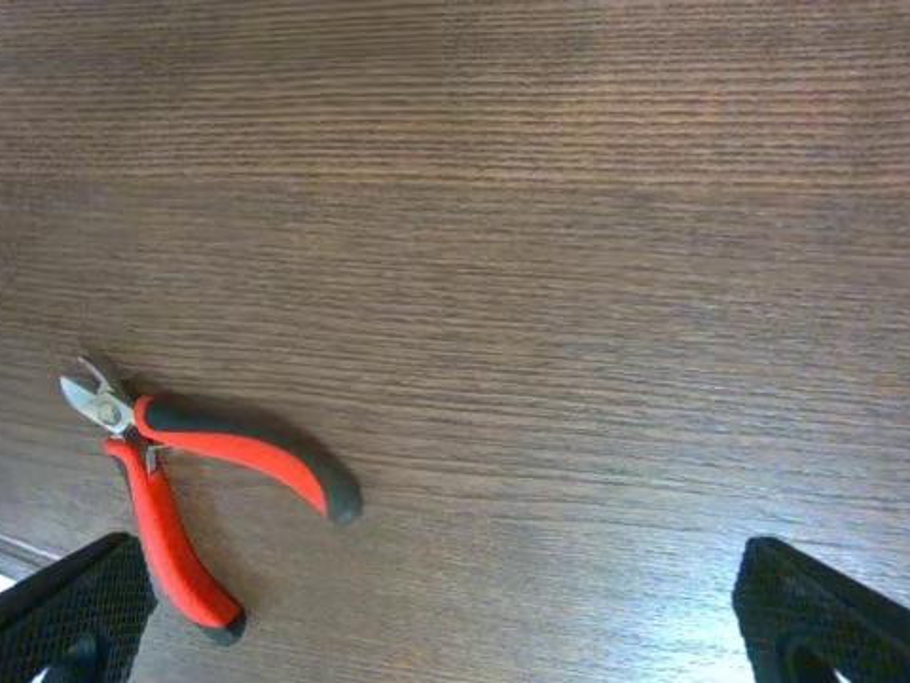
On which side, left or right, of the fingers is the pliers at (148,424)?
left
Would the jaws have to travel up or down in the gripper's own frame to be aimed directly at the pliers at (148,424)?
down
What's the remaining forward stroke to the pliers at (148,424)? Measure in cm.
about 10.1cm
